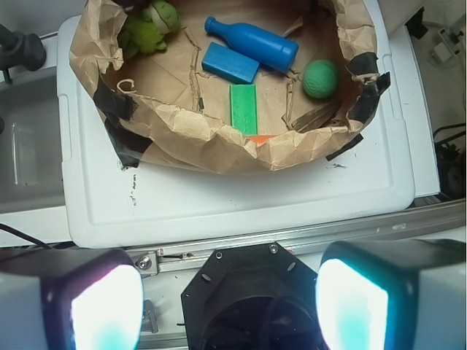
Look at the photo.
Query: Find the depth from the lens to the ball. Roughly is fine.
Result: 248 mm
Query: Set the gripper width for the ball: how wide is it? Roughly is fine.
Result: 38 mm
